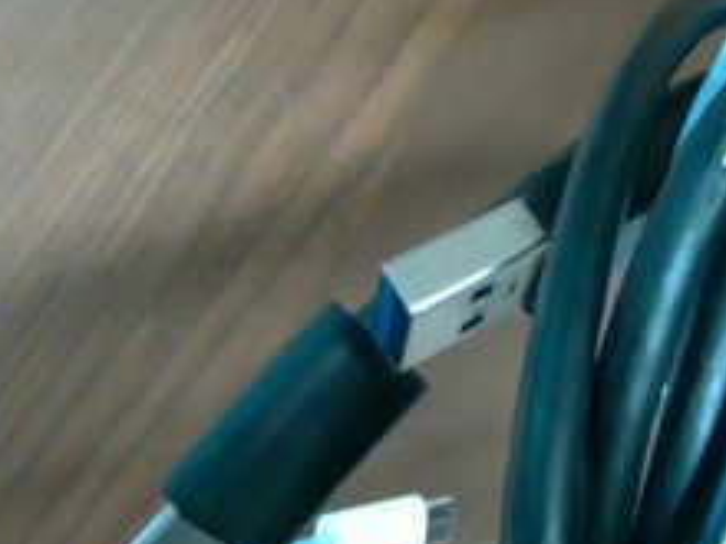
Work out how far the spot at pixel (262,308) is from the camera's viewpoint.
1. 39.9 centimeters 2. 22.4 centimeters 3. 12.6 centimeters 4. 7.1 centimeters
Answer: 1. 39.9 centimeters
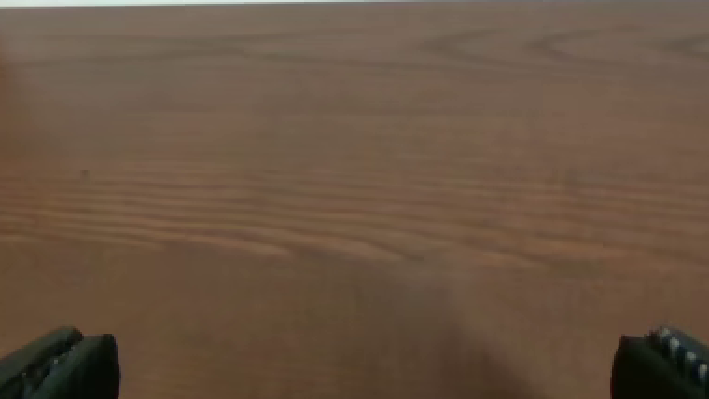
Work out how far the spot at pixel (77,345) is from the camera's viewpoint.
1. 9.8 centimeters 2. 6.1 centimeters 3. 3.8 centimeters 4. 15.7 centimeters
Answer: 1. 9.8 centimeters
